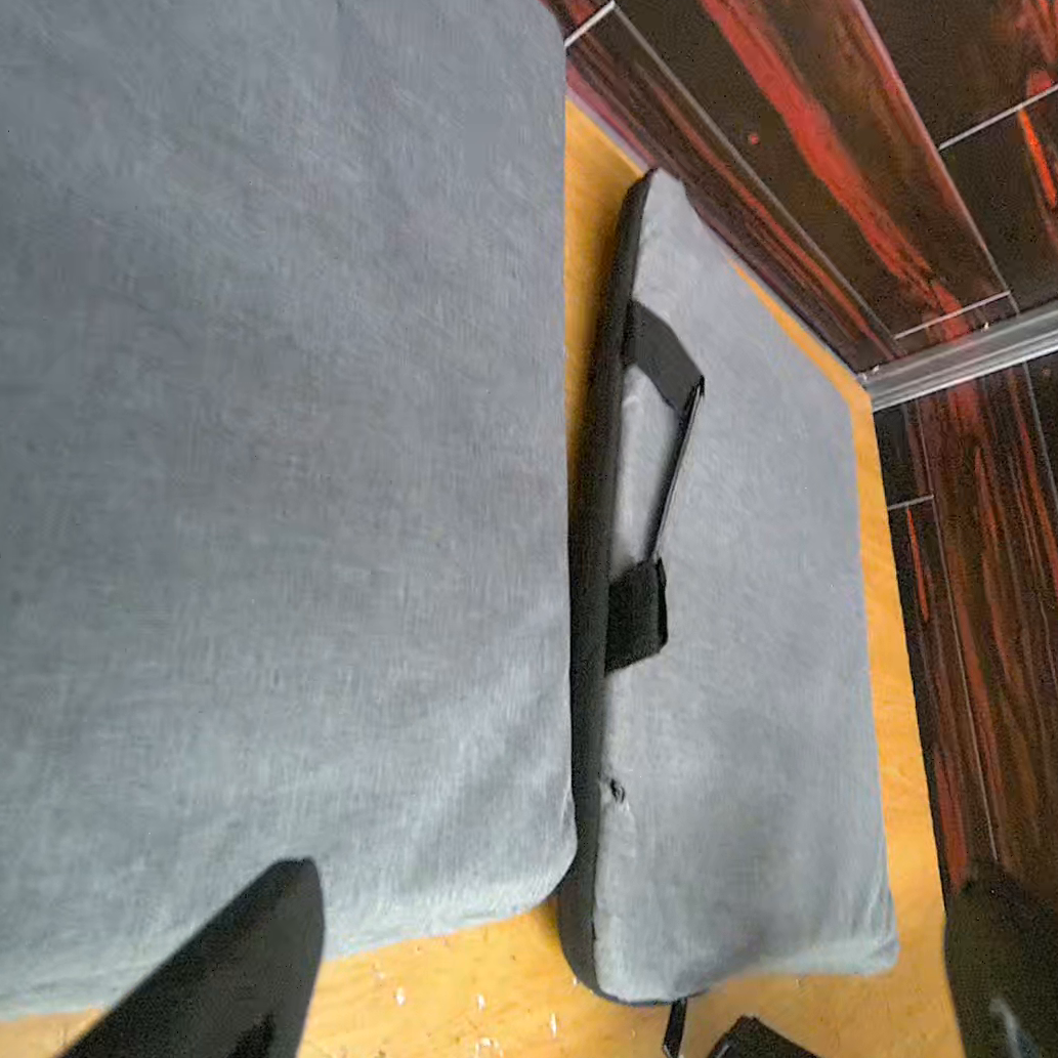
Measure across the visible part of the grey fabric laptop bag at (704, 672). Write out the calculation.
Actual size ≈ 38.4 cm
Endpoints: (661, 173), (731, 976)
Size in the image = √((731 − 661)² + (976 − 173)²) = 806 px
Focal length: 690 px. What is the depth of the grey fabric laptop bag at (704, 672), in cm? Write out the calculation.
Distance from the camera = focal length × actual size ÷ size in the image = 690 × 38.4 ÷ 806 = 32.9 cm
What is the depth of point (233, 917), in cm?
8.0
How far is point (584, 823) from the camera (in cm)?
25.9
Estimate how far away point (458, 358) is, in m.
0.240
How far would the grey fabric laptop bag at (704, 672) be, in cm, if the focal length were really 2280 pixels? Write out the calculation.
Distance from the camera = focal length × actual size ÷ size in the image = 2280 × 38.4 ÷ 806 = 108.6 cm
